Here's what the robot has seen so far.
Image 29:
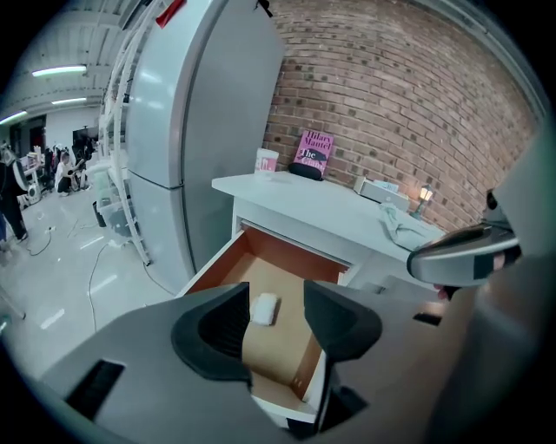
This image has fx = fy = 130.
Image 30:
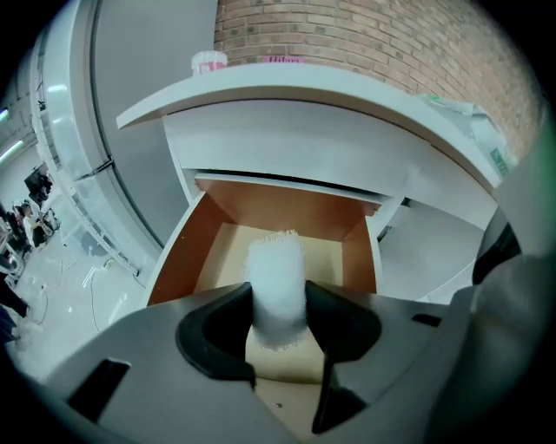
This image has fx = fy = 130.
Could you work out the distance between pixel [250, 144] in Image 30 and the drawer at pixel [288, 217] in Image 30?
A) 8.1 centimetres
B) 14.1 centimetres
B

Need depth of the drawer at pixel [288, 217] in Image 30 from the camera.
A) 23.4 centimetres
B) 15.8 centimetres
A

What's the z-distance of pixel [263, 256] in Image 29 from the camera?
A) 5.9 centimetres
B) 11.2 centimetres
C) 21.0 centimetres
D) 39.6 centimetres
D

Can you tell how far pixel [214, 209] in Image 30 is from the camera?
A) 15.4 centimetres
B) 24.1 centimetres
B

